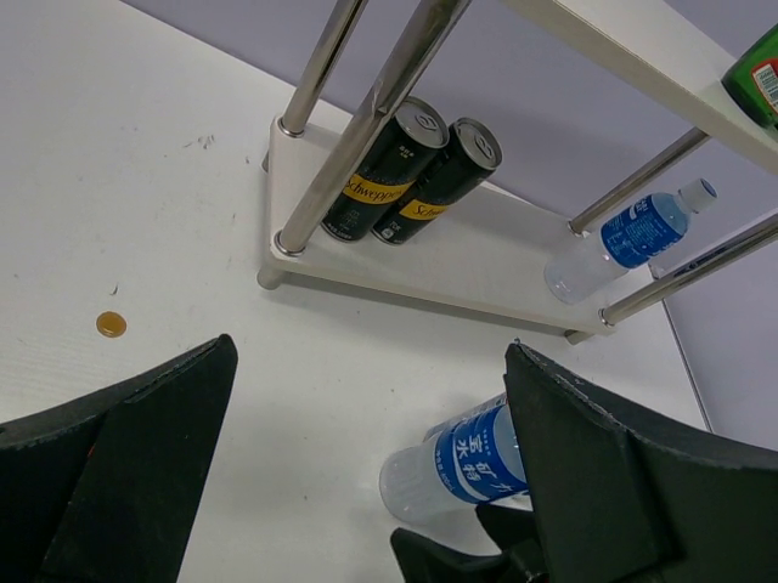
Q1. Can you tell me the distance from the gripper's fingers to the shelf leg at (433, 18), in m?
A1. 0.225 m

